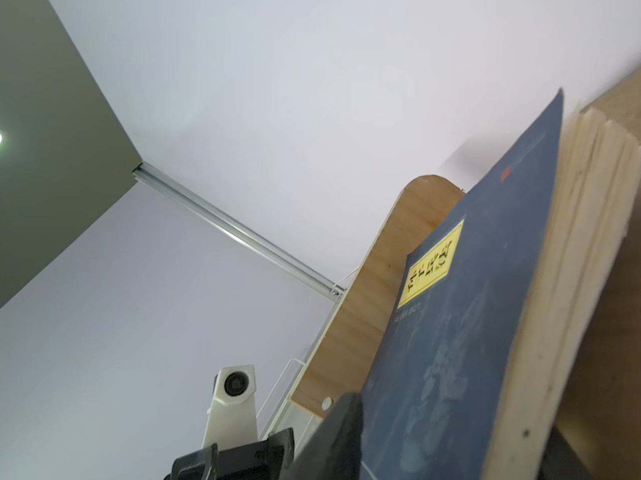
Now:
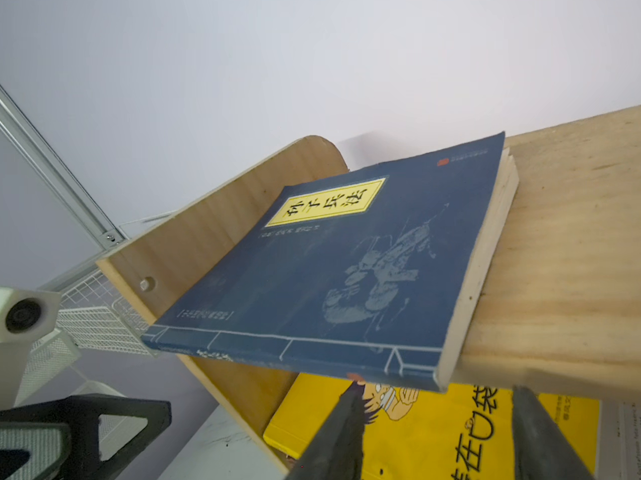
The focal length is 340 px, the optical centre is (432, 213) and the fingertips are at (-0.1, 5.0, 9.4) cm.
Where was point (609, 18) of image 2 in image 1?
out of view
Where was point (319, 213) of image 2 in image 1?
[422, 285]
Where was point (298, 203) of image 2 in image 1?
[414, 273]
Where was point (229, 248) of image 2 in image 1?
[379, 340]
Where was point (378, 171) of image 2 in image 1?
[461, 209]
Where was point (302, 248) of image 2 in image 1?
[408, 337]
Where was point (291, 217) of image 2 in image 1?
[409, 293]
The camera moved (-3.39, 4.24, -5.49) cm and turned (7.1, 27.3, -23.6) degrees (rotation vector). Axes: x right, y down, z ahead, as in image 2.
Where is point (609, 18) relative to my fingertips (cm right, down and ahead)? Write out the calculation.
In image 1: out of view, so can't triangulate
Depth ≈ 24.0 cm
Right of the camera ≈ 12.5 cm
Down from the camera ≈ -12.9 cm
From the fingertips = (right, down, depth) - fingertips = (12.5, -12.9, 24.0) - (-0.1, 5.0, 9.4) = (12.6, -17.9, 14.6) cm
Between the fingers? no
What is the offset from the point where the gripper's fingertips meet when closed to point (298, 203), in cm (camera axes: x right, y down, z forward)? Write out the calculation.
In image 1: (414, 273)
Lens distortion: small
Corrected for the turn = (414, 273) rotated by (-7.1, -27.3, 23.6) degrees = (195, 279)
Parallax in x = 195 - 298 = -103 px
Pixels from centre = 195 - 432 = -237 px
Depth = (focal length · move right - pixels from centre · move ahead) / parallax = (340 · (-3.39) - (-237) · (-5.49)) / (-103) = (-1152.6 - 1301.13) / (-103) = -2453.73 / (-103) = 23.8 cm
Right of the camera = (x - centre x) · depth / focal length = (298 - 432) · 23.8 / 340 = -9.4 cm
Down from the camera = (y - centre y) · depth / focal length = (203 - 213) · 23.8 / 340 = -0.7 cm
From the fingertips = (right, down, depth) - fingertips = (-9.4, -0.7, 23.8) - (-0.1, 5.0, 9.4) = (-9.3, -5.7, 14.4) cm
Between the fingers? no
